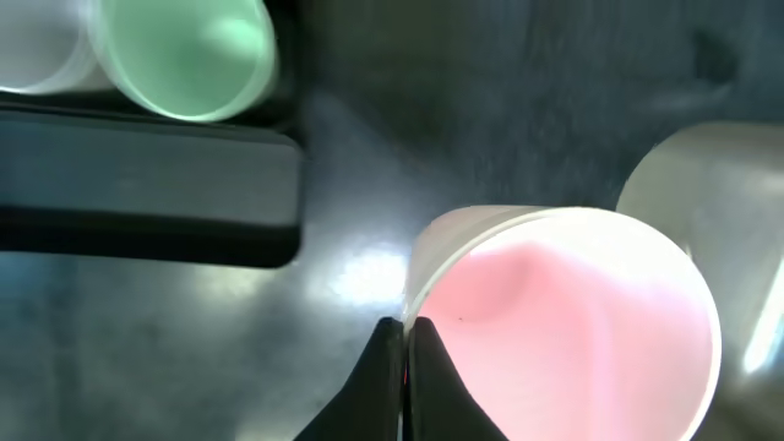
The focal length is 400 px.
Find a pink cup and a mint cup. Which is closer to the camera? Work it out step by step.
Pink cup: at (565, 299), depth ≈ 13.1 cm
Mint cup: at (186, 50), depth ≈ 24.0 cm
Depths: 13.1 < 24.0
Closer to the camera: pink cup
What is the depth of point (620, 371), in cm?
10.5
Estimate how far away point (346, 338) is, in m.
0.324
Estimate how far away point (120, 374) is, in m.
0.311
